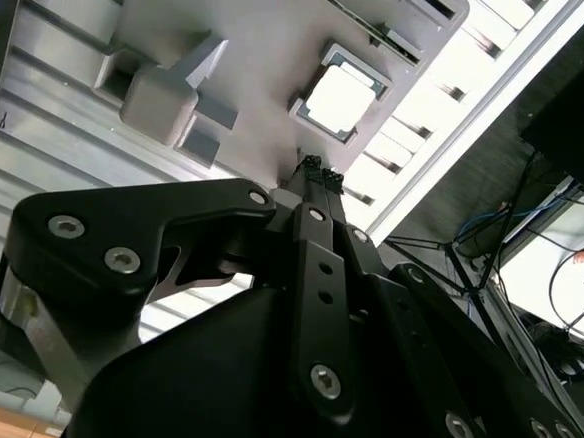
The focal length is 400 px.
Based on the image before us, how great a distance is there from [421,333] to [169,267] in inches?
2.42

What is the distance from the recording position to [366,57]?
30.2cm

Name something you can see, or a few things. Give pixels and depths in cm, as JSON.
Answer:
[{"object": "cpu", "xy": [341, 101], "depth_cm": 30.6}]

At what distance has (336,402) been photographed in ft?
0.203

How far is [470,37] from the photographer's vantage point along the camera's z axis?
0.993ft

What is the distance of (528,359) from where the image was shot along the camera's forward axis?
108.6cm

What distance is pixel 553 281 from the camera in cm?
137.5

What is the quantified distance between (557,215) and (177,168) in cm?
126.0

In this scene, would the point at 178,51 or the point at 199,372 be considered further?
the point at 178,51

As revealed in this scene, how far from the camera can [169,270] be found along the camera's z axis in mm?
100

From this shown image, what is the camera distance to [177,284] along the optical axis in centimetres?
10.6

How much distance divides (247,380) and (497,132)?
1355 mm

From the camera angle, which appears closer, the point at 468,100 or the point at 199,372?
the point at 199,372

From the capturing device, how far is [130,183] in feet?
1.221

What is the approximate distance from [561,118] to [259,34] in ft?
3.709

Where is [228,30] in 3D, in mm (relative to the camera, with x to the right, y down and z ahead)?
(-47, -141, 292)

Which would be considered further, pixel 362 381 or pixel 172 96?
pixel 172 96

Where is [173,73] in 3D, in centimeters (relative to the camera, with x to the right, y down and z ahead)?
(-5.8, -7.1, 19.0)
